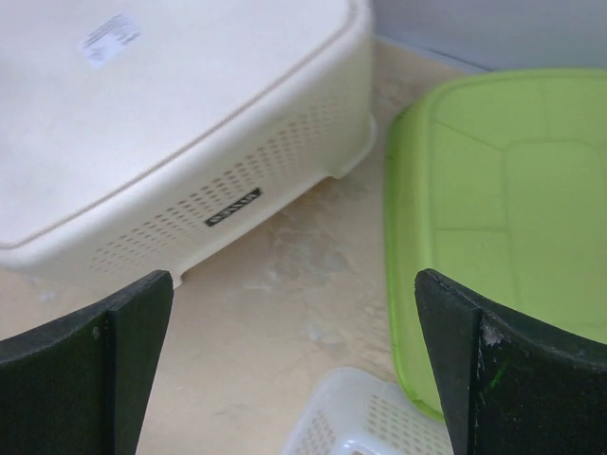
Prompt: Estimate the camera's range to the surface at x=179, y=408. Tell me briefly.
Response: 0.425m.

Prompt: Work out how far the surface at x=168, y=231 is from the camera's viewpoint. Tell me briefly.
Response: Close to 0.336m.

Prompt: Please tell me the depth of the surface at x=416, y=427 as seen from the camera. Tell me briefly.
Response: Its depth is about 0.371m.

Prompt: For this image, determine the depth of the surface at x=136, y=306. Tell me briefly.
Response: The camera is 0.113m from the surface at x=136, y=306.

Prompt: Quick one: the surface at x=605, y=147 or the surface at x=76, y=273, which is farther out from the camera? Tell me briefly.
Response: It would be the surface at x=605, y=147.

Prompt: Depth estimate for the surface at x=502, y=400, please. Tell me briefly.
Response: Roughly 0.090m from the viewpoint.

